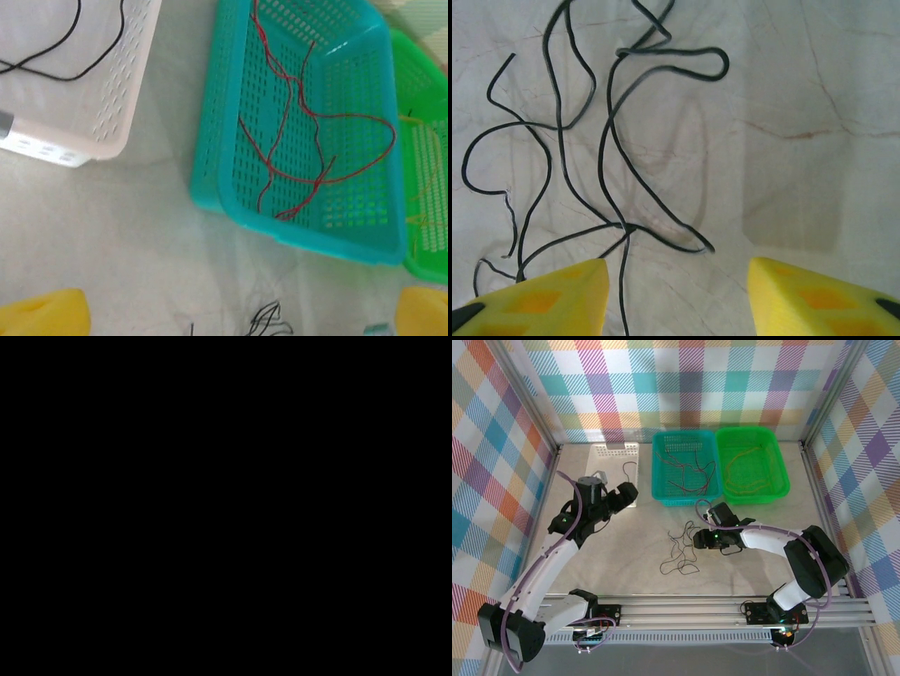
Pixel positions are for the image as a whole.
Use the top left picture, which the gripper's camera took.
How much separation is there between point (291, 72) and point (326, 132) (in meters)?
0.097

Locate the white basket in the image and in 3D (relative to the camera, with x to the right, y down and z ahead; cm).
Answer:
(131, 72), at (-6.8, -7.1, 26.5)

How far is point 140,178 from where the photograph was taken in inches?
13.01

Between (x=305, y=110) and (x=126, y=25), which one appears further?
(x=305, y=110)

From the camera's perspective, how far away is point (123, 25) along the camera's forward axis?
1.096ft

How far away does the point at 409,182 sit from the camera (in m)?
0.630

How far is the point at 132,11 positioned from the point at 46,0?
0.072m

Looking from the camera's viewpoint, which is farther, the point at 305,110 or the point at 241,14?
the point at 305,110

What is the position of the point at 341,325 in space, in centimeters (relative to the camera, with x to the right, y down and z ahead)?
(15.2, 20.3, 44.7)

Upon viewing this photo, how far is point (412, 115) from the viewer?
670 millimetres

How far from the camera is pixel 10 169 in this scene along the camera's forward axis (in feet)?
0.883

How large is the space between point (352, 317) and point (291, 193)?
0.192 metres

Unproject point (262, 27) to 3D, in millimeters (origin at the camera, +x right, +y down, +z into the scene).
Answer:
(47, -173, 437)

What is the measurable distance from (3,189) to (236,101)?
0.603 feet

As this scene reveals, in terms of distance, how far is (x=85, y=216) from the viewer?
11.53 inches

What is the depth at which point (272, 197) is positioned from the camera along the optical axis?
417mm

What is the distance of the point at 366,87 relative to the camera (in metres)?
0.479
